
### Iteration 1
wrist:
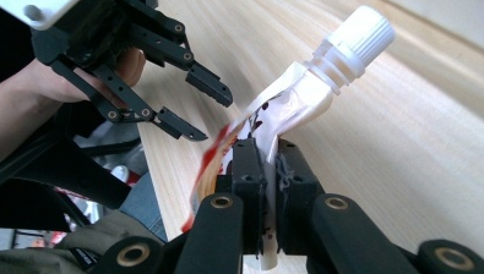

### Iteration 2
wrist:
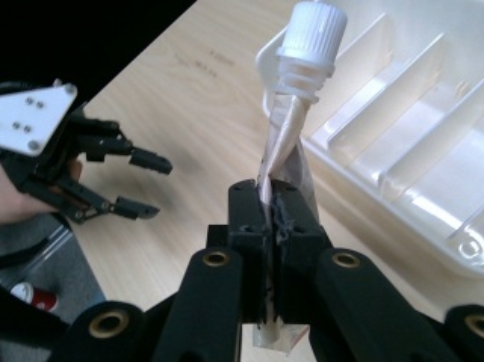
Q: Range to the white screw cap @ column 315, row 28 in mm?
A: about 85 millimeters
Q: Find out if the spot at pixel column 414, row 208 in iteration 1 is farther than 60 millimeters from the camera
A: yes
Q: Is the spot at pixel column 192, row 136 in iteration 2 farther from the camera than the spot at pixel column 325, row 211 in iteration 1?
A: yes
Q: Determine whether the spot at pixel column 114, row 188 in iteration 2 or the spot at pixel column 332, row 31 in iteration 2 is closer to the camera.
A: the spot at pixel column 332, row 31 in iteration 2
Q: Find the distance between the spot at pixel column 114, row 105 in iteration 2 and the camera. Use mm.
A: about 467 millimeters
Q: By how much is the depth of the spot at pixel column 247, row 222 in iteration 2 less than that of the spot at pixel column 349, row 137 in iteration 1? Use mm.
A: 96 millimeters
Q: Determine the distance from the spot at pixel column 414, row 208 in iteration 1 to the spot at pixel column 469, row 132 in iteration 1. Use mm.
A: about 50 millimeters
